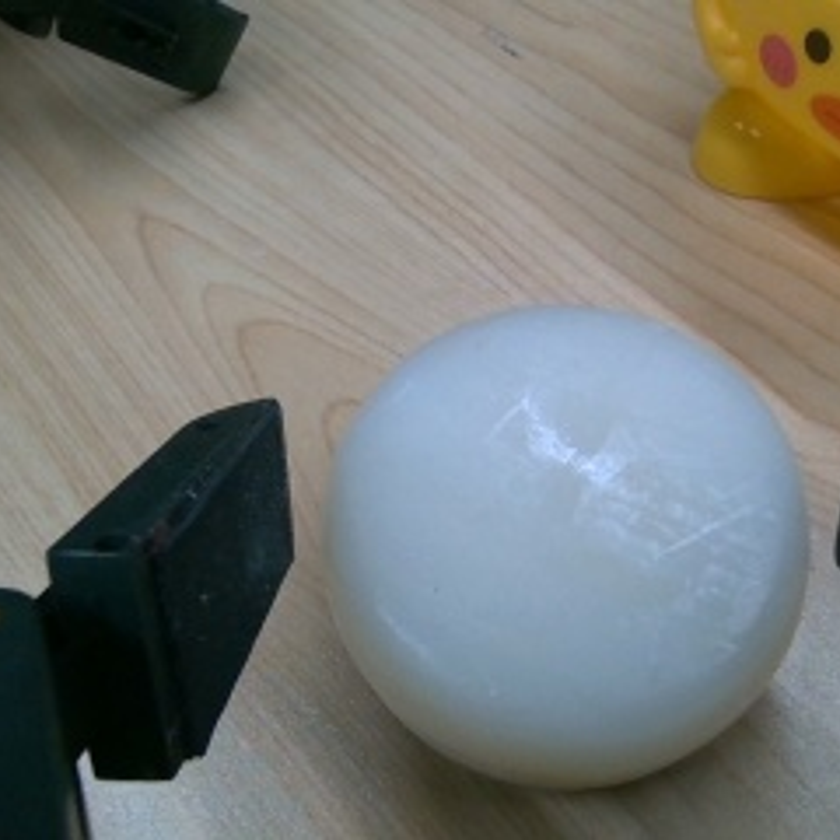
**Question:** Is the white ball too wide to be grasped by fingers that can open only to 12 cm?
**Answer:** No.

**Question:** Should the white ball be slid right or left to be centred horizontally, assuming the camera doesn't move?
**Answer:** Left.

